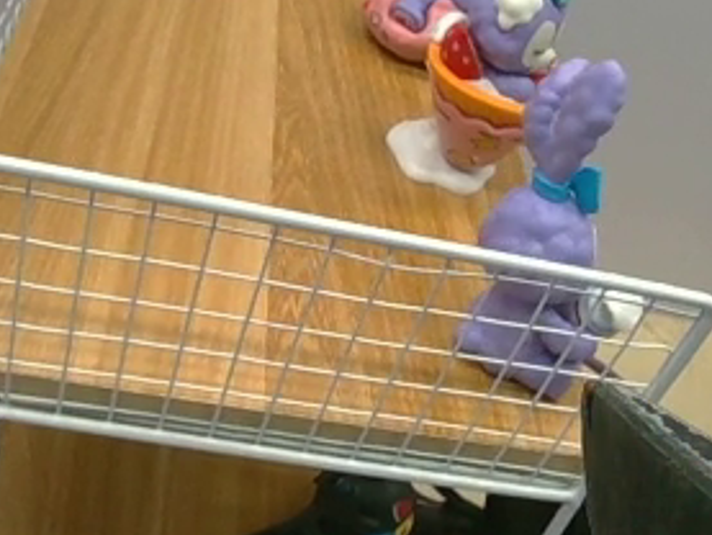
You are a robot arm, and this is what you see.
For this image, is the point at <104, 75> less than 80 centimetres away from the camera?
yes
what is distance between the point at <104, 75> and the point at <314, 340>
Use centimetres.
13.0
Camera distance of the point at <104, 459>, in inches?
16.6
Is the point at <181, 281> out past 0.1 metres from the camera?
yes
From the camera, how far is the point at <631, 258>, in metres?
0.974
